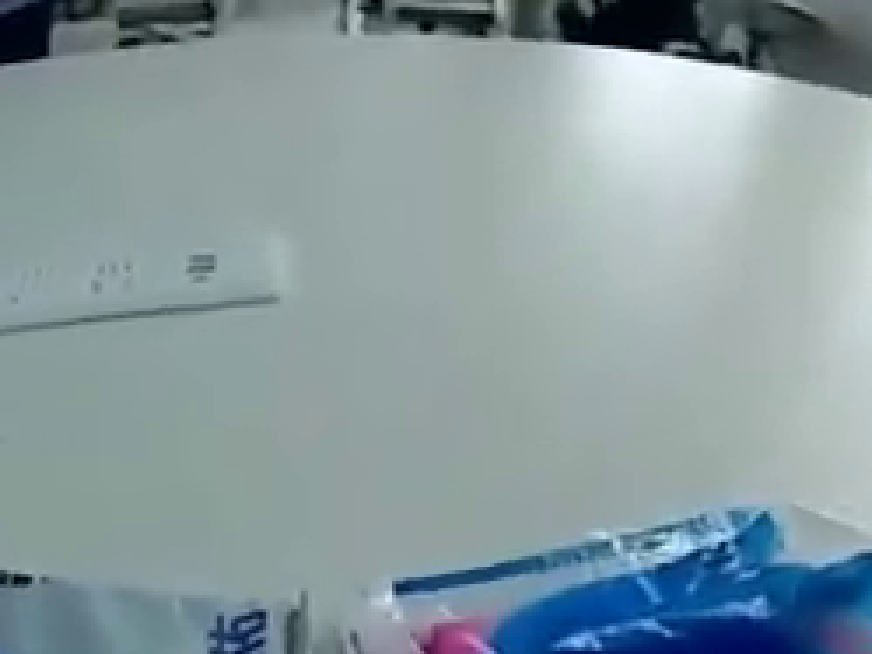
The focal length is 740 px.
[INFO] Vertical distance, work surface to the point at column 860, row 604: 35 mm
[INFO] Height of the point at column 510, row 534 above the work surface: 0 mm
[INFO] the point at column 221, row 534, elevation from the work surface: 0 mm
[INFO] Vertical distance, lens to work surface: 168 mm
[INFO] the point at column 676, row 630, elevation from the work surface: 32 mm
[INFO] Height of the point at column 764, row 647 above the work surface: 25 mm
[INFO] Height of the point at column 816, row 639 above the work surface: 25 mm
